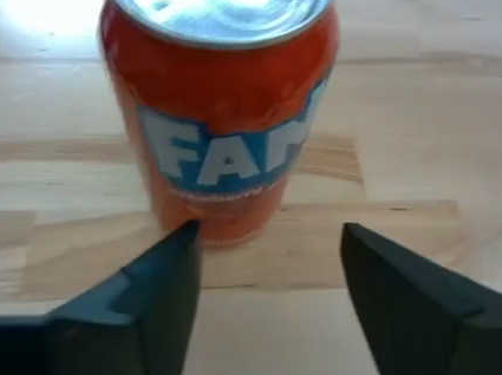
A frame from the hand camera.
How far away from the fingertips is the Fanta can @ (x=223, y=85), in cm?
4.6 centimetres
